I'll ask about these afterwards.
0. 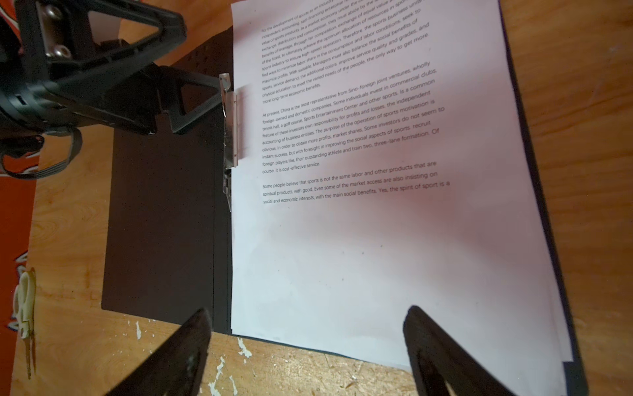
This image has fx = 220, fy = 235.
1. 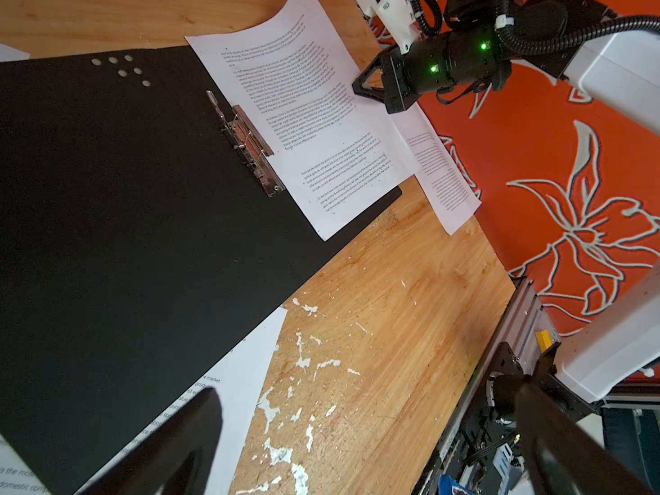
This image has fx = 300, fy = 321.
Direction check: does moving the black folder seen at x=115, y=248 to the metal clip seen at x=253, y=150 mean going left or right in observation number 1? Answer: right
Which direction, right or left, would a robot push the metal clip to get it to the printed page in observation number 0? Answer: right
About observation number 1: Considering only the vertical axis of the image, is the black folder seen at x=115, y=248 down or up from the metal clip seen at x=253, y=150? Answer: down
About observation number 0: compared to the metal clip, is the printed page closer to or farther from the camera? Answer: closer
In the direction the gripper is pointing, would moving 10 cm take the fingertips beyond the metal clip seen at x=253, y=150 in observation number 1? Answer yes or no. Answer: no
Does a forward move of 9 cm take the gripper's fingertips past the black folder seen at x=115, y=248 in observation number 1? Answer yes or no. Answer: no
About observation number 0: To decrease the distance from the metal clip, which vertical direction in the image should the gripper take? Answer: up
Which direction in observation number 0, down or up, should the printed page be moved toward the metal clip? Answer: up
